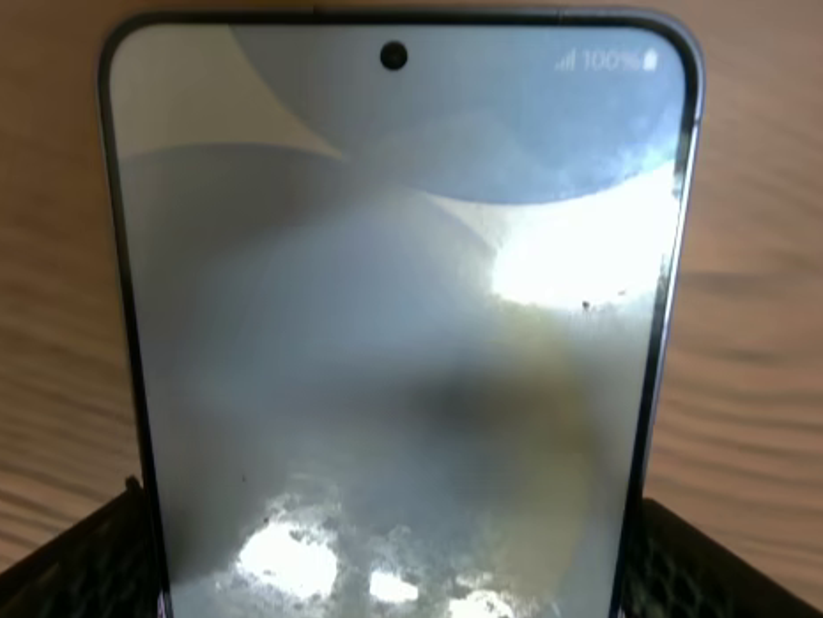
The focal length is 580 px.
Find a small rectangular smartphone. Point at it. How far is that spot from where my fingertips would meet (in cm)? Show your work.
Where the fingertips would meet: pixel (394, 523), depth ≈ 9.5 cm
Small rectangular smartphone: pixel (400, 174), depth ≈ 7.1 cm
Ahead = object depth - fingertip depth = 7.1 - 9.5 = -2.4 cm
Right of the fingertips ≈ 0.1 cm
Down from the fingertips ≈ -5.2 cm
Total distance = √(ahead² + right² + down²) = √((-2.4)² + 0.1² + (-5.2)²) = 5.7 cm
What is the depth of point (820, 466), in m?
0.148
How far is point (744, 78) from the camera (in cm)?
11.5
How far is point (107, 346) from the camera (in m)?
0.136
